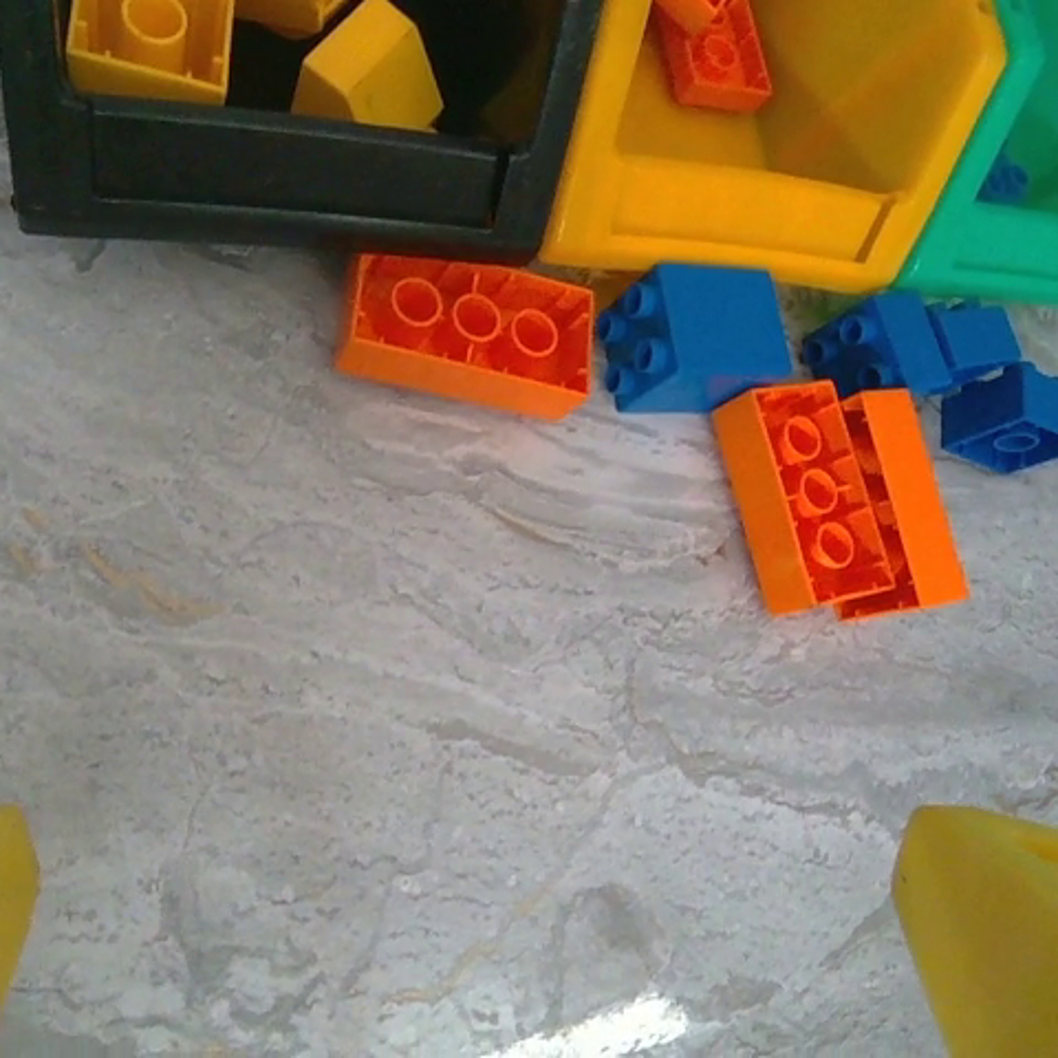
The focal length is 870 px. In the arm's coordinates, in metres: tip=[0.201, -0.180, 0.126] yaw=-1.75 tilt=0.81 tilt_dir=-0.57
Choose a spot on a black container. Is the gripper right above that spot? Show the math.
Black container: pixel (289, 179)
Going straight down, the gripper lands at: (277, 819)
Error right in the picture ≈ -0.013 m
Error up in the picture ≈ 0.136 m
Picture right, in the arm's axes = (cos(yaw), sin(yaw)) = (cos(-1.75), sin(-1.75)) = (-0.178, -0.984)
Picture up, in the arm's axes = (-sin(yaw), cos(yaw)) = (0.984, -0.178)
Move = error right · picture right + error up · picture up = -0.013 · (-0.178, -0.984) + 0.136 · (0.984, -0.178) = (0.136, -0.011) m
Goal = tip + move = (0.201, -0.180) + (0.136, -0.011) = (0.337, -0.191) m
Distance to move = √(0.136² + (-0.011)²) = 0.136 m
Lined up (within 0.02 m)? 0.136 ≥ 0.02, so no
